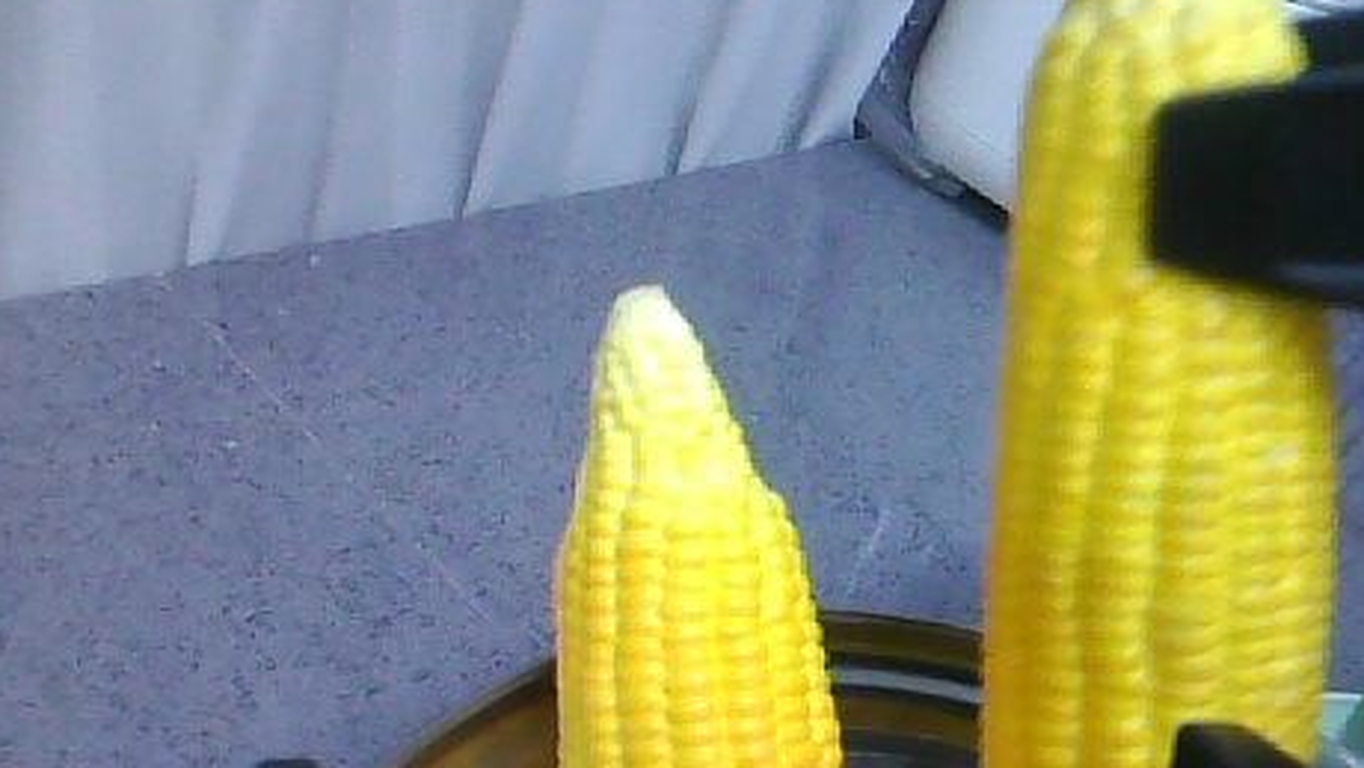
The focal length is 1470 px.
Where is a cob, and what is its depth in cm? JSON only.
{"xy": [1163, 561], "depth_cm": 19.5}
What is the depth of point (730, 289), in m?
0.659
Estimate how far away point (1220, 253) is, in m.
0.189
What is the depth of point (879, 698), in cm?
29.0
